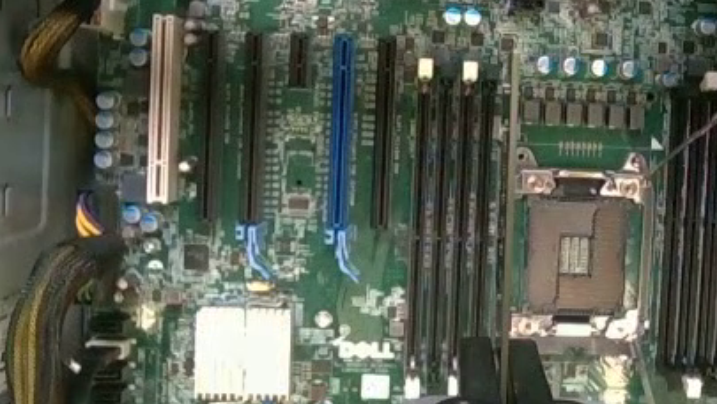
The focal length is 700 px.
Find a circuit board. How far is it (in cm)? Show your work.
Pixel: (526, 57)
Edge pixels: (122, 217), (667, 203)
Size in the image = √((667 - 122)² + (217 - 203)²) = 545 px
Actual size ≈ 26.0 cm
Distance = focal length · actual size / size in the image = 700 · 26.0 / 545 = 33.4 cm
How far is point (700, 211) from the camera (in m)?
0.34
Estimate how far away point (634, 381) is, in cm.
34.4
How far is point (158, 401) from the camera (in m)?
0.33
